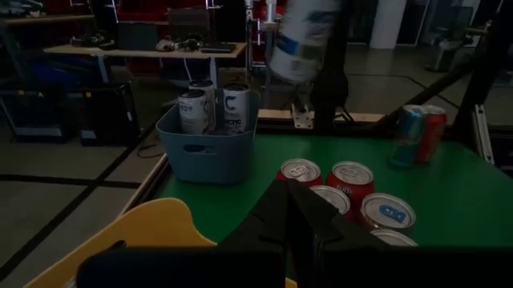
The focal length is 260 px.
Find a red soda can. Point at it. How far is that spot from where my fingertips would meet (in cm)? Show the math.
Where the fingertips would meet: pixel (282, 191), depth ≈ 11.0 cm
Red soda can: pixel (300, 169), depth ≈ 35.7 cm
Forward = object depth - fingertip depth = 35.7 - 11.0 = 24.7 cm
Right of the fingertips ≈ 4.7 cm
Down from the fingertips ≈ 1.2 cm
Straight-line distance = √(forward² + right² + down²) = √(24.7² + 4.7² + 1.2²) = 25.2 cm
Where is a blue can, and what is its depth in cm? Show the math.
Position in the image: (414, 115)
Edge pixels: (401, 166), (416, 105)
Size in the image = √((416 - 401)² + (166 - 105)²) = 63 px
Actual size ≈ 13.7 cm
Distance from the camera = focal length · actual size / size in the image = 260 · 13.7 / 63 = 56.5 cm
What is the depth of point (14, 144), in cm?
236.8
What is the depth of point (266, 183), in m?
0.53
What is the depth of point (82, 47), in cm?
248.5
